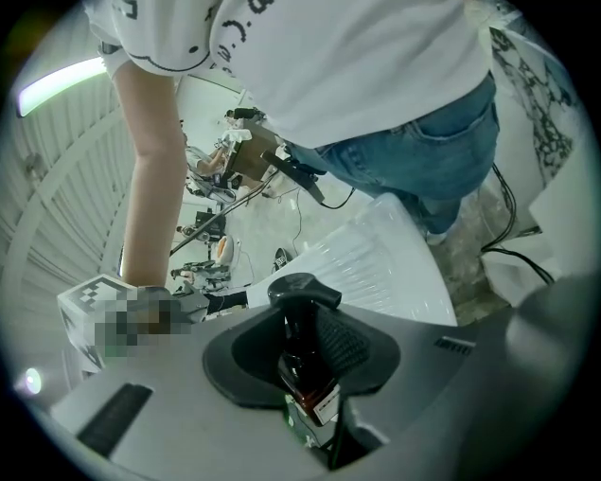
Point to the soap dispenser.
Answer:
(309, 371)

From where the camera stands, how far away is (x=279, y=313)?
0.089 metres

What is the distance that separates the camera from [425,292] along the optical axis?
206mm

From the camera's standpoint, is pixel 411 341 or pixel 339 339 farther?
pixel 339 339

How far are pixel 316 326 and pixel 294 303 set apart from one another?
26 mm

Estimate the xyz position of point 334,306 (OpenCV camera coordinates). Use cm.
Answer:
(2.3, 4.4, 8.9)

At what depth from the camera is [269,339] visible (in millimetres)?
78

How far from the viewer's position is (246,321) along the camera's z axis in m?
0.070

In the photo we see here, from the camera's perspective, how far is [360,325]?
0.214ft

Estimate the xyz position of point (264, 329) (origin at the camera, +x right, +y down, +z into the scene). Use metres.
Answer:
(-0.021, 0.052, 0.074)

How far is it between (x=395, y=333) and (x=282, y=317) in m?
0.069

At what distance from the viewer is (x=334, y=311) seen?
84mm

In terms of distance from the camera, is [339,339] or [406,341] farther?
[339,339]

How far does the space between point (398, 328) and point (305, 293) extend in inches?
2.34

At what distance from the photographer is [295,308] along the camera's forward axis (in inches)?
3.70

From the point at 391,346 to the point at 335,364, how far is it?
0.044m

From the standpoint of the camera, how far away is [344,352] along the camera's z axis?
6.8 cm
